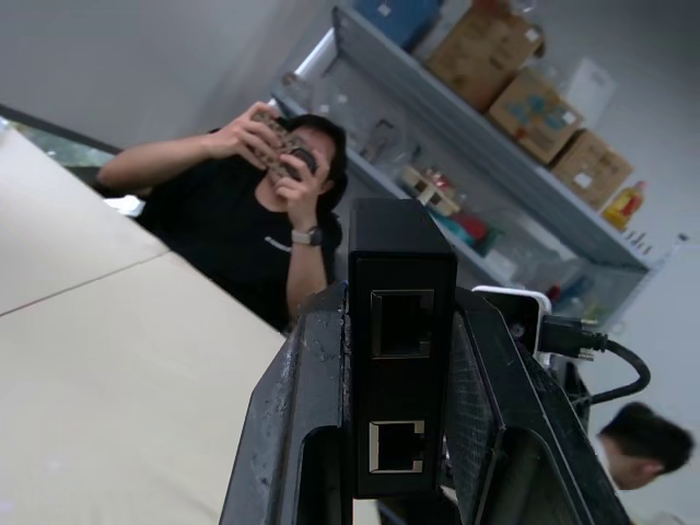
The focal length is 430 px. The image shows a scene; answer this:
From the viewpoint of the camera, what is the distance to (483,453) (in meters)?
0.064

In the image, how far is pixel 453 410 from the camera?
8.5 centimetres

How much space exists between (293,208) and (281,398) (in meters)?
0.786

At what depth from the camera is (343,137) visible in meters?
1.079

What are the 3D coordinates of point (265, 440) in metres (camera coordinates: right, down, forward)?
(-0.012, 0.025, 0.060)

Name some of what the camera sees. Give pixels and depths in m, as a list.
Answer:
- box (399, 362): 0.086 m

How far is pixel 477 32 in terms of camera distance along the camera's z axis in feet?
4.595

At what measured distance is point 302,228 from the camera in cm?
86.0

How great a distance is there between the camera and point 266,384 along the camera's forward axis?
0.224ft

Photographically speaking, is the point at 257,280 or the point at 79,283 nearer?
the point at 79,283

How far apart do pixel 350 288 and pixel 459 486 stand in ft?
0.134

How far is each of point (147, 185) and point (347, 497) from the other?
91.2 cm

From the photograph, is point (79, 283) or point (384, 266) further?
point (79, 283)

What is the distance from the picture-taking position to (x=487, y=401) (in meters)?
0.064

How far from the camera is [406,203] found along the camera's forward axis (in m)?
0.121

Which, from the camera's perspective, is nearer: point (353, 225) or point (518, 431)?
point (518, 431)

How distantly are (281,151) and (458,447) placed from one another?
0.766 metres

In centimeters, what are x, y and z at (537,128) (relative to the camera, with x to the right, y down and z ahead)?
(62.3, -45.2, 142.5)
